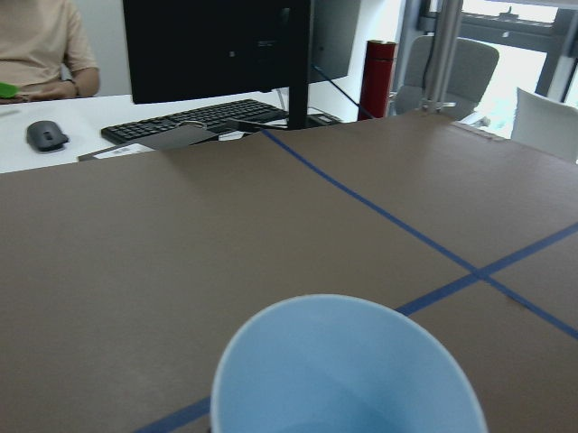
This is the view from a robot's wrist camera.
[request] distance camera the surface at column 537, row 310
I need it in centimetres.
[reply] 34.5
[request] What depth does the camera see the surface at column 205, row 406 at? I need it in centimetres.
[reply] 24.7
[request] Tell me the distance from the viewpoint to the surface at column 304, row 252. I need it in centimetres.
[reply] 39.3
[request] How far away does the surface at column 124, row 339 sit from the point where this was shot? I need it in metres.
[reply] 0.285
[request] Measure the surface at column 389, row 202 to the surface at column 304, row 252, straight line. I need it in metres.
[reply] 0.155
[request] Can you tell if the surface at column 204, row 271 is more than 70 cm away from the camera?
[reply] No
